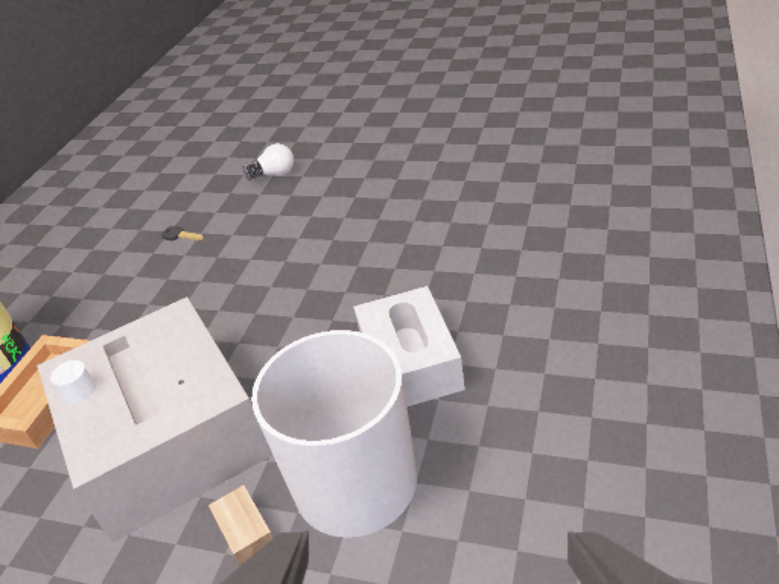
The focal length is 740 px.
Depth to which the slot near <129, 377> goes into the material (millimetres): 11
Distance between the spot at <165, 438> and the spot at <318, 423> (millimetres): 97
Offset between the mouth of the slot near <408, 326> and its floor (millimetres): 26
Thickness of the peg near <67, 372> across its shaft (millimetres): 21
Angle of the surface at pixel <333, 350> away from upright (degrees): 1
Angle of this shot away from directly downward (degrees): 50
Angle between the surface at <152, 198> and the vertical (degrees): 90
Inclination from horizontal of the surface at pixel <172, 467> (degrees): 90
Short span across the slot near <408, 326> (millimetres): 20
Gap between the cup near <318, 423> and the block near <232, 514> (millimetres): 21
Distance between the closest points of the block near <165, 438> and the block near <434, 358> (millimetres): 82
